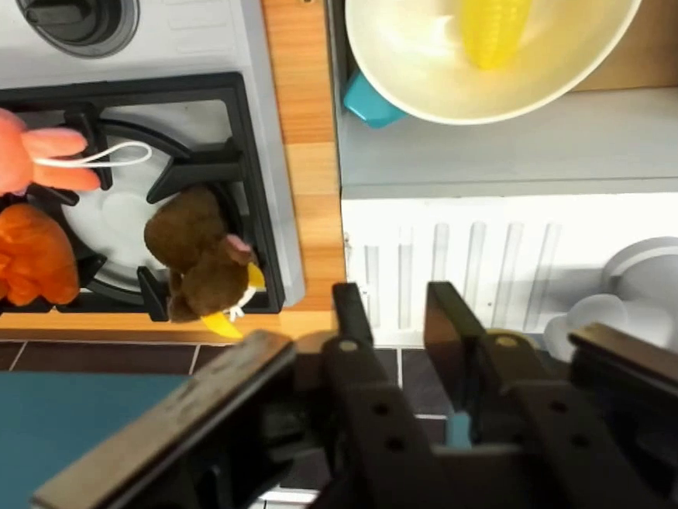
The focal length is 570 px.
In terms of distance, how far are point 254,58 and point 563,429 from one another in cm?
18.7

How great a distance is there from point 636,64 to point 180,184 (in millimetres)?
258

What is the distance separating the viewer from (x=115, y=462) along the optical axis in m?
0.087

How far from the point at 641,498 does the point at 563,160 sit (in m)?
0.253

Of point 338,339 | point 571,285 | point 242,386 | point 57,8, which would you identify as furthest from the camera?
point 571,285

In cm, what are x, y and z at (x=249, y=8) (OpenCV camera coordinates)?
(-3.4, -9.4, 21.6)

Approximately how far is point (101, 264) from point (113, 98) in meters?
0.100

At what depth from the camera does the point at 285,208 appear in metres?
0.282

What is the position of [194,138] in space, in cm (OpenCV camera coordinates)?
(-6.4, -5.1, 24.9)

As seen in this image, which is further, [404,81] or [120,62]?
[404,81]

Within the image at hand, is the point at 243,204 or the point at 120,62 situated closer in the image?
the point at 120,62

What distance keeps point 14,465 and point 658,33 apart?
0.412 meters

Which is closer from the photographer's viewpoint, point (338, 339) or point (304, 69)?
point (338, 339)

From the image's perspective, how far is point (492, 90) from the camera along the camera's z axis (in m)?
0.294

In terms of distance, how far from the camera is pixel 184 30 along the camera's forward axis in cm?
22.1

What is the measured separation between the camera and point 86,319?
37.0 centimetres

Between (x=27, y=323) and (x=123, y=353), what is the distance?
69 millimetres

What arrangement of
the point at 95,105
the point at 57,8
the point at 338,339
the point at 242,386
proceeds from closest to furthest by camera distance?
the point at 242,386 < the point at 338,339 < the point at 57,8 < the point at 95,105

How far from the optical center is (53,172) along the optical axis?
0.234m

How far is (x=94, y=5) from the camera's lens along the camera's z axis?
207 mm

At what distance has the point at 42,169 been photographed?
0.233 m

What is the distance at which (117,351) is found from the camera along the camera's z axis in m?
0.382

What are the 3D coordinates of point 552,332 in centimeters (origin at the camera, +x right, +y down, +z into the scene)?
(10.9, 4.0, 29.9)
